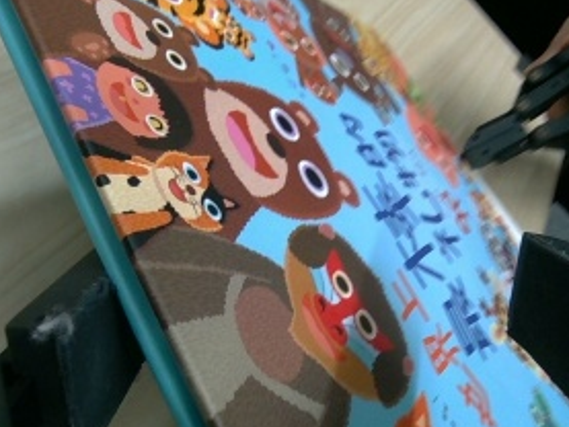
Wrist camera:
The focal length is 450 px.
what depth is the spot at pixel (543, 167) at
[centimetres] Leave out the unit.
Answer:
40.7
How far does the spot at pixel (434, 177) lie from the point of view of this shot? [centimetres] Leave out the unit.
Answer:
21.7
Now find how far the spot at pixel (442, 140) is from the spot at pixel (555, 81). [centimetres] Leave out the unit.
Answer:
8.5
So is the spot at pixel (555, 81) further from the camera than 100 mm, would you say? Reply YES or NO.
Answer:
YES
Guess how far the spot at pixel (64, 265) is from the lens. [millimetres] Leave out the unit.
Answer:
168
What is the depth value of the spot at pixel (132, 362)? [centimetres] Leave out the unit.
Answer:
8.0
